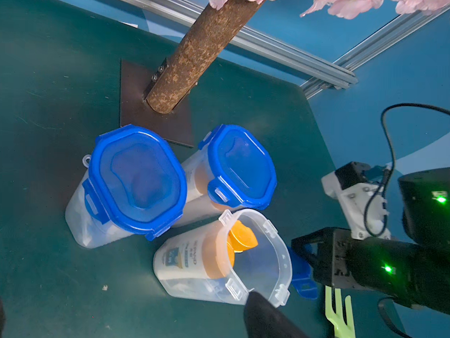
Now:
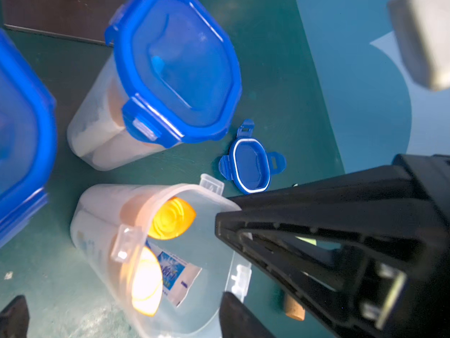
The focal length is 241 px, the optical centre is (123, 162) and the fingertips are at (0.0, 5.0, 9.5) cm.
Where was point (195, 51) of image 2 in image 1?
[249, 158]
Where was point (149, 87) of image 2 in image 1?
[226, 173]
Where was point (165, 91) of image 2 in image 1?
[234, 176]
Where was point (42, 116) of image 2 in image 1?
[181, 180]
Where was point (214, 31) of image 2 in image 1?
[259, 148]
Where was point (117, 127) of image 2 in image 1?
[198, 193]
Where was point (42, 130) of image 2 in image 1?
[181, 186]
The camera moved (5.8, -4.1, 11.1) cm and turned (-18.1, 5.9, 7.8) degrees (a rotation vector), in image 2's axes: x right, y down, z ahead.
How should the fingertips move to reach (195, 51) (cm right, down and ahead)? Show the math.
Same point in image 1: (249, 158)
Lens distortion: small
With the camera's turn undone = (249, 158) rotated by (18.1, -5.9, -7.8) degrees = (219, 65)
Disparity in x = 219 − 195 = 24 px
Pixels from centre = 219 − 123 = 96 px
Depth = (focal length × move right − pixels from centre × move ahead) / disparity = (241 × 5.8 − 96 × 11.1) / 24 = (1397.8 − 1065.6) / 24 = 332.2 / 24 = 13.8 cm
Right of the camera ≈ 4.2 cm
Down from the camera ≈ -5.9 cm
Offset = (right, down, depth) − fingertips = (4.2, -5.9, 13.8) − (0.0, 5.0, 9.5) = (4.2, -10.9, 4.3) cm
Would the fingertips close on that exact spot? no
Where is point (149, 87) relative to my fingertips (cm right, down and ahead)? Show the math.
Same point in image 1: (226, 173)
Lens distortion: small
With the camera's turn undone = (226, 173) rotated by (18.1, -5.9, -7.8) degrees = (197, 84)
Disparity in x = 197 − 149 = 48 px
Pixels from centre = 197 − 123 = 74 px
Depth = (focal length × move right − pixels from centre × move ahead) / disparity = (241 × 5.8 − 74 × 11.1) / 48 = (1397.8 − 821.4) / 48 = 576.4 / 48 = 12.0 cm
Right of the camera ≈ 1.3 cm
Down from the camera ≈ -3.5 cm
Offset = (right, down, depth) − fingertips = (1.3, -3.5, 12.0) − (0.0, 5.0, 9.5) = (1.3, -8.5, 2.5) cm
Would the fingertips close on that exact spot? no
